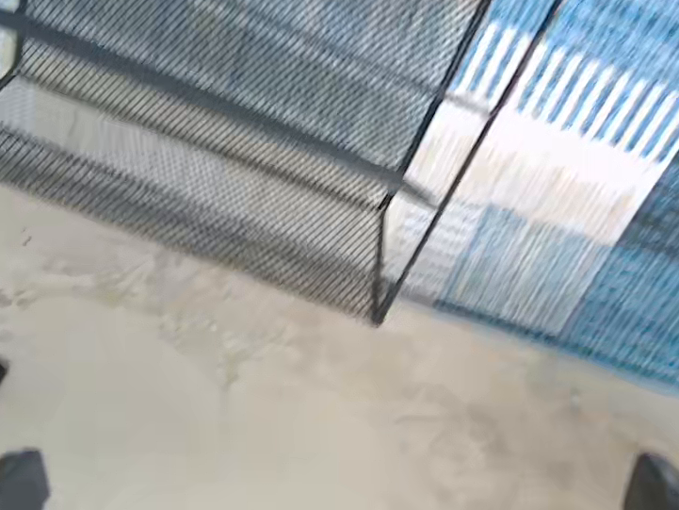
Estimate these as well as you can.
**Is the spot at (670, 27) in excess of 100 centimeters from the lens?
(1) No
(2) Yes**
(1)

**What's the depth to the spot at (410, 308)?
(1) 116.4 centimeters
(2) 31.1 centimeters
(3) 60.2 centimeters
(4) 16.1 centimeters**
(3)

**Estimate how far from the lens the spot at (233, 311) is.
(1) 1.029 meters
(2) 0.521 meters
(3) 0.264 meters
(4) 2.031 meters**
(2)

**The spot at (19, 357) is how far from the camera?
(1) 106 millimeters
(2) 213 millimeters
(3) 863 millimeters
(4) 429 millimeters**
(4)

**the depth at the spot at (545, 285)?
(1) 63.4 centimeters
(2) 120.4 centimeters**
(1)

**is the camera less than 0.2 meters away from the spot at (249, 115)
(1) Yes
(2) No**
(2)

